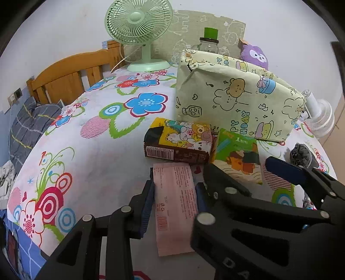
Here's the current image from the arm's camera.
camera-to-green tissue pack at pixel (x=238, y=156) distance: 12.5 cm.
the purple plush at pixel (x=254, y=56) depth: 37.3 cm.
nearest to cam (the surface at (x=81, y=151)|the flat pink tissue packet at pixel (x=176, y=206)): The flat pink tissue packet at pixel (x=176, y=206).
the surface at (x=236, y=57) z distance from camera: 46.6 cm.
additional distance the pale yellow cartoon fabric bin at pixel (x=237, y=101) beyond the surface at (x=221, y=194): 6.7 cm.
